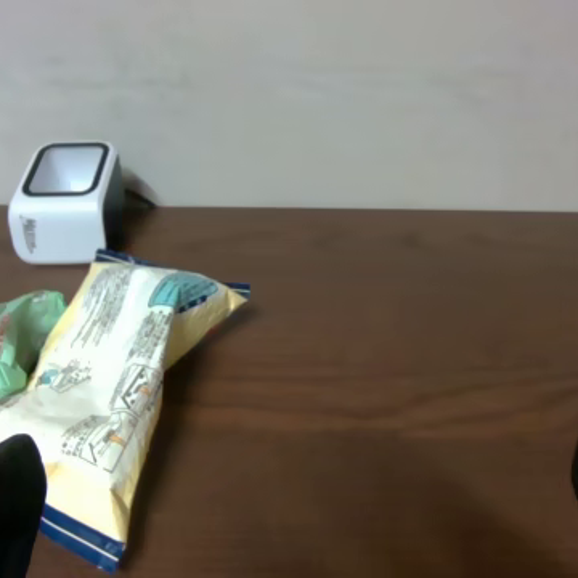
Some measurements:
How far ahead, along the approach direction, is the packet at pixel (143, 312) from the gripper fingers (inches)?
8.6 inches.
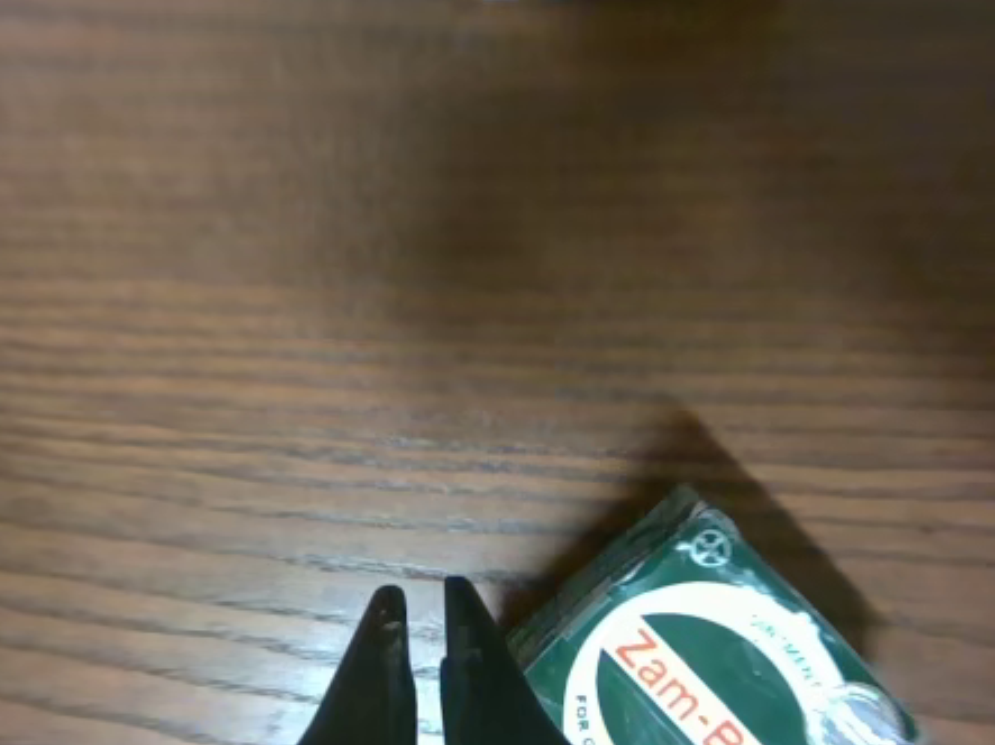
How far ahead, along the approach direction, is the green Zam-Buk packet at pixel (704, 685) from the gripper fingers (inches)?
1.3 inches.
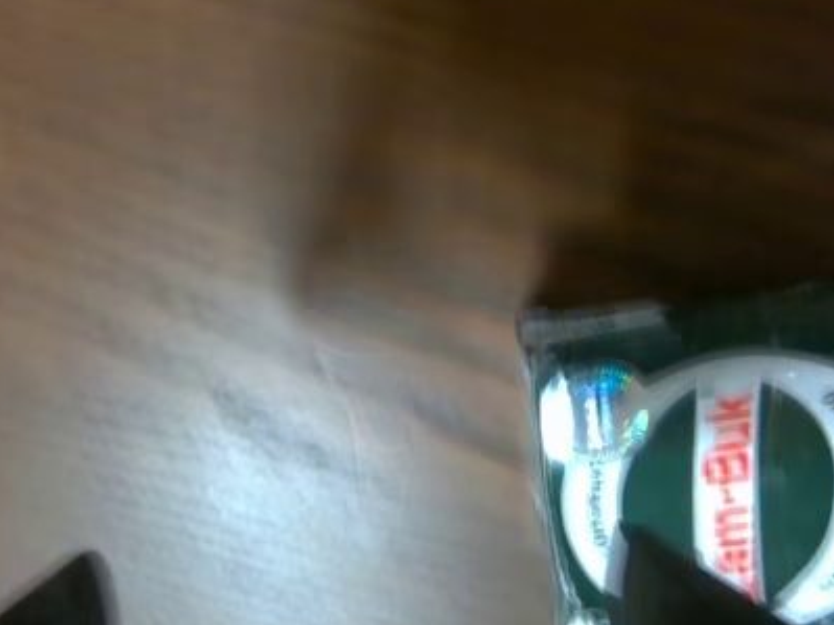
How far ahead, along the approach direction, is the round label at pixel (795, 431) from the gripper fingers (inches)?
0.6 inches.
